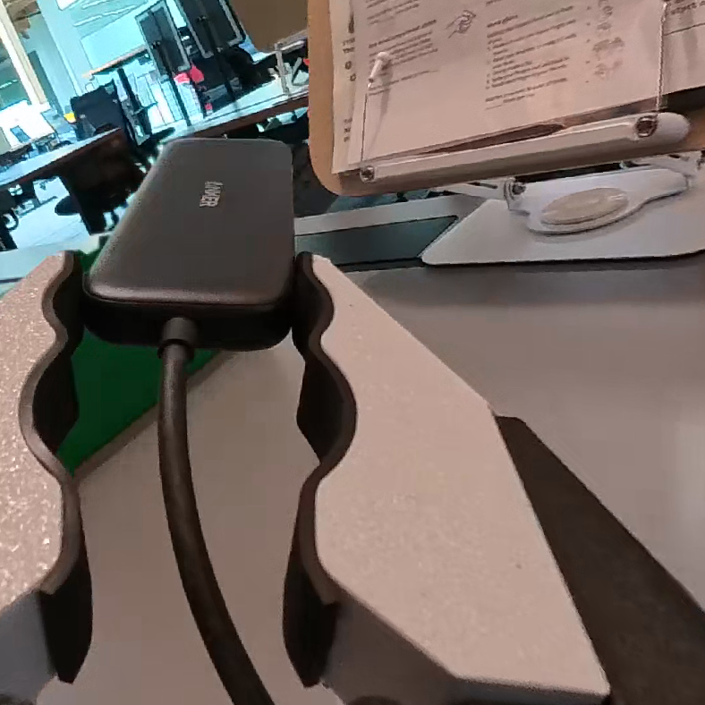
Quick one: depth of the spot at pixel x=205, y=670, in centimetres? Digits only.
31.5
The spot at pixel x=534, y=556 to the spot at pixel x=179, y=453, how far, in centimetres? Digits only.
5.3
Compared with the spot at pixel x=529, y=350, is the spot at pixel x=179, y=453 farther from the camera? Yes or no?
No.
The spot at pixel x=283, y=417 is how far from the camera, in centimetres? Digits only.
49.4
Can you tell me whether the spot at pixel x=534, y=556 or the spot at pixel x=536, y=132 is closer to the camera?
spot at pixel x=534, y=556
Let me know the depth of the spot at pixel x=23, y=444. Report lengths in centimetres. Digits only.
8.0
